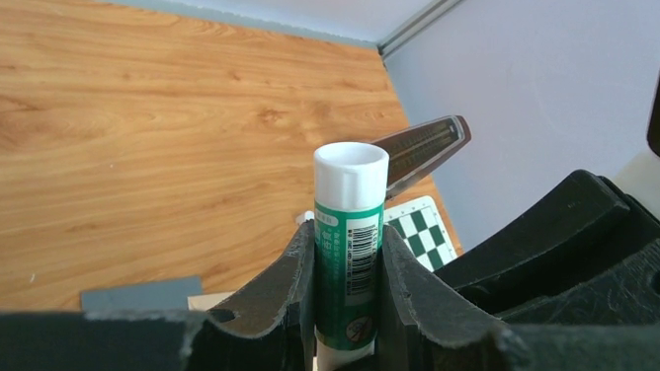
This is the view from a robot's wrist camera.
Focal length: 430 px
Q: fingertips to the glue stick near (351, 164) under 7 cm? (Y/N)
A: Y
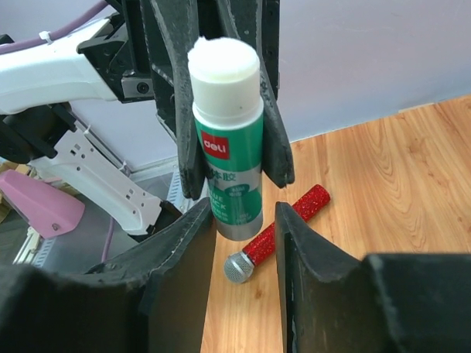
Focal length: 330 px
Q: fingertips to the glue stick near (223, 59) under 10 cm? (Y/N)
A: Y
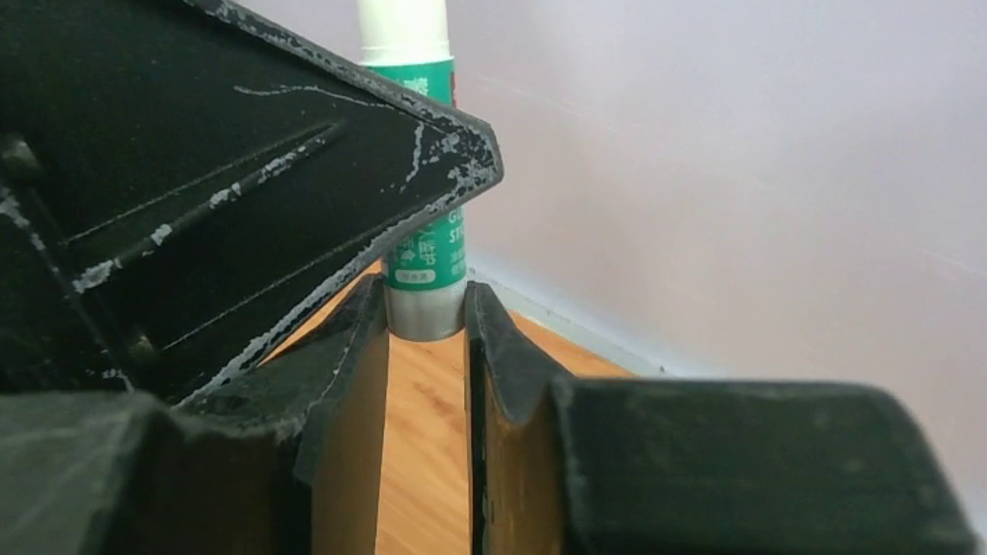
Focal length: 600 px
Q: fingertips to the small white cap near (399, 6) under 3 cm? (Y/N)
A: N
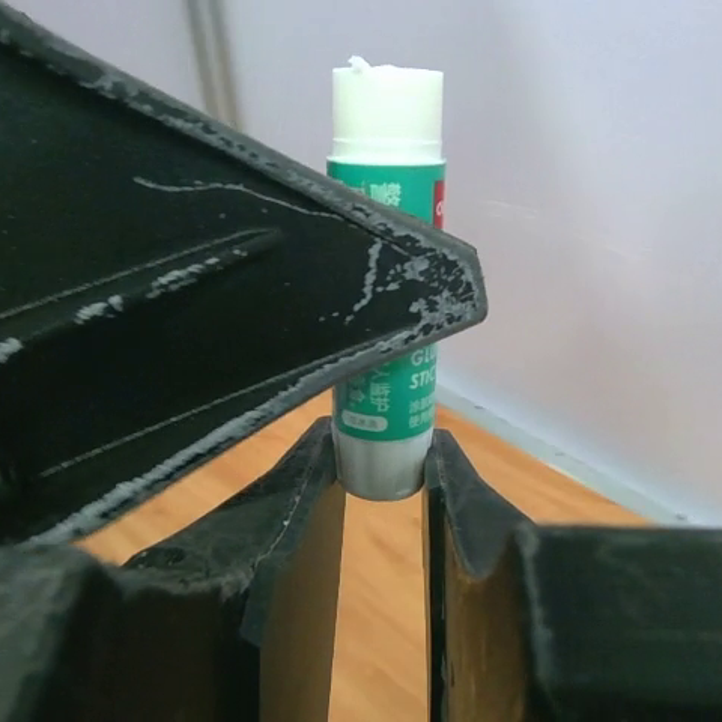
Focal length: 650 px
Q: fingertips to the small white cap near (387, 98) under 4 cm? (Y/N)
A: N
